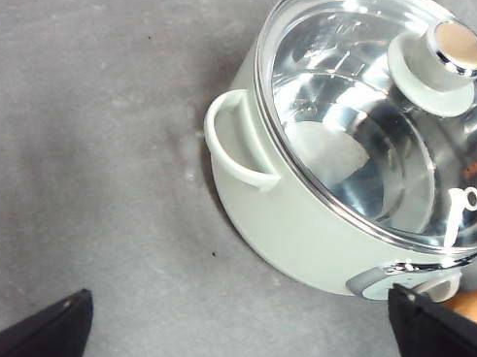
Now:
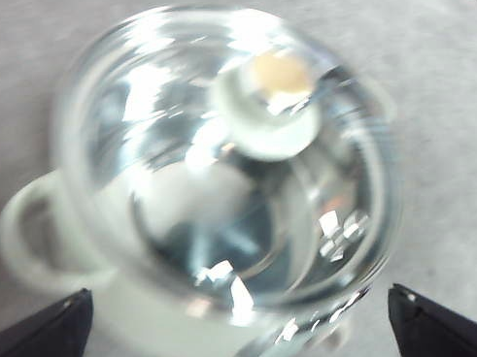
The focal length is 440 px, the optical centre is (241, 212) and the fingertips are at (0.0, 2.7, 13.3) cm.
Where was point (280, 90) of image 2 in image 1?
[453, 57]
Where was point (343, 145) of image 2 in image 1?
[474, 130]
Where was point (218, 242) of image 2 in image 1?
[339, 191]
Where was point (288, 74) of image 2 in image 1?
[466, 43]
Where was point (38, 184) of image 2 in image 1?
[233, 94]
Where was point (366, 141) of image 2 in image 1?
out of view
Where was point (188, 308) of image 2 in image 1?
[337, 214]
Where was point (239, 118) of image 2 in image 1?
[407, 76]
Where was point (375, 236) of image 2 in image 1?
out of view
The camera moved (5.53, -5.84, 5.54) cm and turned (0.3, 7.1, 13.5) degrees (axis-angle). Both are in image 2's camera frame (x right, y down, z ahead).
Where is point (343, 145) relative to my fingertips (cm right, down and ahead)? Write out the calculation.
Match in image 1: (474, 130)
Lens distortion: small
Corrected for the turn = (474, 130) rotated by (-0.3, -7.1, -13.5) degrees = (385, 93)
Parallax in y = 93 - 145 = -52 px
Pixels from centre = 93 - 212 = -119 px
Depth = (focal length · move down - pixels from centre · move ahead) / parallax = (440 · (-5.84) - (-119) · 5.54) / (-52) = (-2569.6 - (-659.26)) / (-52) = -1910.34 / (-52) = 36.7 cm
Right of the camera = (x - centre x) · depth / focal length = (343 - 241) · 36.7 / 440 = 8.5 cm
Down from the camera = (y - centre y) · depth / focal length = (145 - 212) · 36.7 / 440 = -5.6 cm
From the fingertips = (right, down, depth) - fingertips = (8.5, -5.6, 36.7) - (0.0, 2.7, 13.3) = (8.5, -8.3, 23.4) cm
Between the fingers? no
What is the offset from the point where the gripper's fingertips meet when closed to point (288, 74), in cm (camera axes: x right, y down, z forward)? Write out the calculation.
Match in image 1: (466, 43)
Lens distortion: small
Corrected for the turn = (466, 43) rotated by (-0.3, -7.1, -13.5) degrees = (359, 14)
Parallax in x = 359 - 288 = 71 px
Pixels from centre = 359 - 241 = 118 px
Depth = (focal length · move right - pixels from centre · move ahead) / parallax = (440 · 5.53 - 118 · 5.54) / 71 = (2433.2 - 653.72) / 71 = 1779.48 / 71 = 25.1 cm
Right of the camera = (x - centre x) · depth / focal length = (288 - 241) · 25.1 / 440 = 2.7 cm
Down from the camera = (y - centre y) · depth / focal length = (74 - 212) · 25.1 / 440 = -7.9 cm
From the fingertips = (right, down, depth) - fingertips = (2.7, -7.9, 25.1) - (0.0, 2.7, 13.3) = (2.7, -10.6, 11.8) cm
Between the fingers? no
